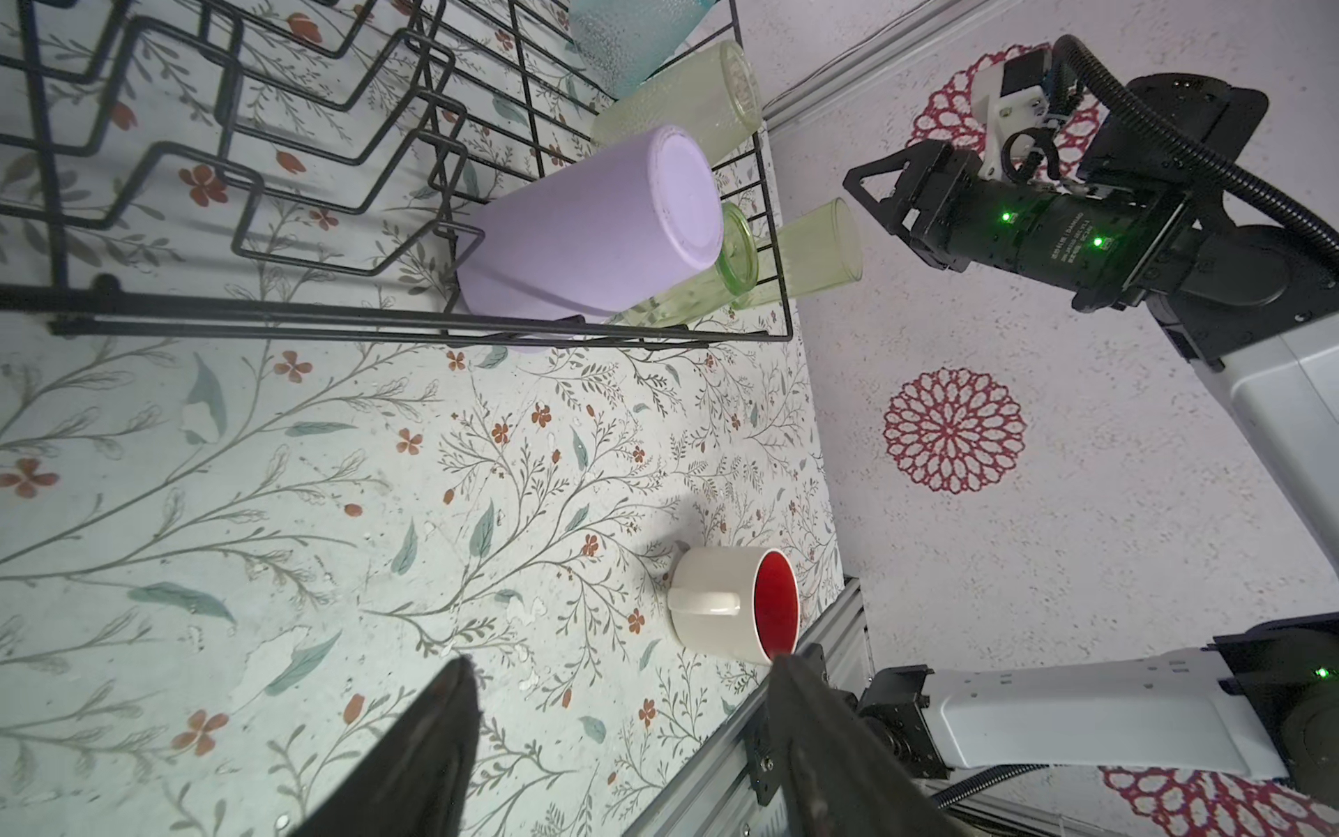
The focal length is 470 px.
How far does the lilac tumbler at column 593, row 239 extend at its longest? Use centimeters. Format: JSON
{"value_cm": 14.5}
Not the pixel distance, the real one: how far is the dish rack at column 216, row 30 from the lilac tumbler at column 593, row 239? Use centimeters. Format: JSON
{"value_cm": 19.9}
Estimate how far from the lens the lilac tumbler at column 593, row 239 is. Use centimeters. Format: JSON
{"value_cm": 21.1}
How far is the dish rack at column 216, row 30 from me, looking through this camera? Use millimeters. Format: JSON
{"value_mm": 217}
